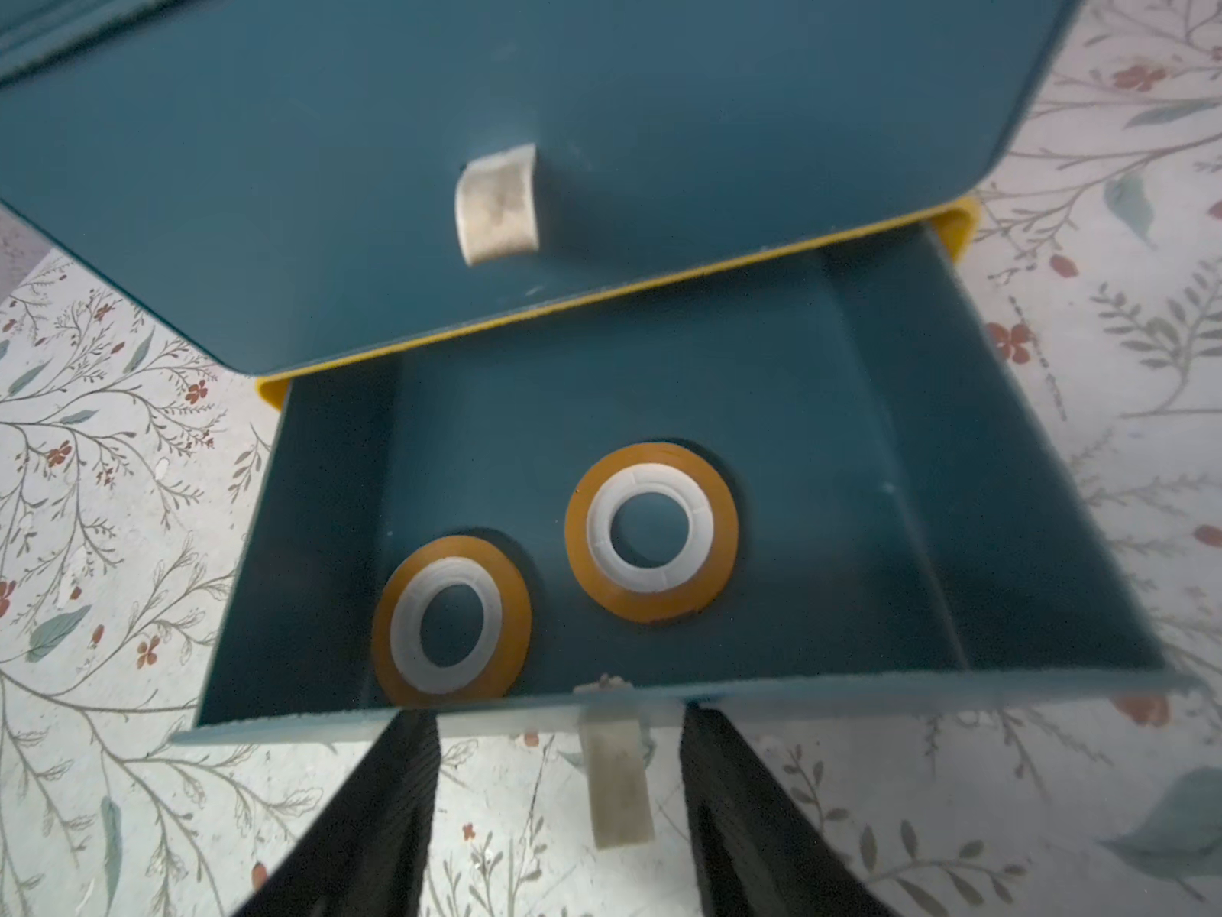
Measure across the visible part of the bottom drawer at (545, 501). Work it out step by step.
True span: about 19.1 cm
Edge pixels: (252, 528), (1053, 457)
Span in the image = sqrt((1053 - 252)^2 + (528 - 457)^2) = 804 px
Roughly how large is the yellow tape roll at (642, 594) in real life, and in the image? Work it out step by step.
True span: about 5.6 cm
Edge pixels: (568, 553), (735, 511)
Span in the image = sqrt((735 - 568)^2 + (553 - 511)^2) = 172 px
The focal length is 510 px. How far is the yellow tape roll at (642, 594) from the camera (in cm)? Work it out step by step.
Depth = focal length * true span / span in the image = 510 * 5.6 / 172 = 16.6 cm
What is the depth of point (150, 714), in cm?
20.0
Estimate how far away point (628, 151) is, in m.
0.095
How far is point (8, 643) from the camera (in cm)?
23.6
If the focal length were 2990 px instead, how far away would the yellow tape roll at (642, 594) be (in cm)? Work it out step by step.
Depth = focal length * true span / span in the image = 2990 * 5.6 / 172 = 97.3 cm
